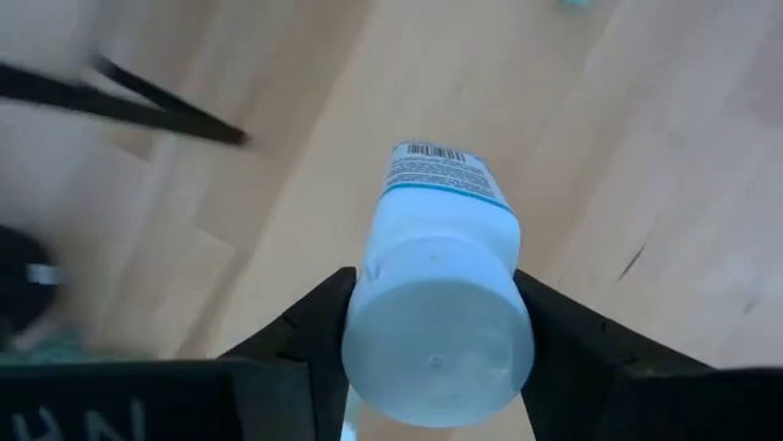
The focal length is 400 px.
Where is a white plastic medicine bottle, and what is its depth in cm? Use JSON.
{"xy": [437, 284], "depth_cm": 7.4}
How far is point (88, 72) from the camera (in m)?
0.271
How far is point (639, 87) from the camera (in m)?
0.260
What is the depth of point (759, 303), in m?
0.274
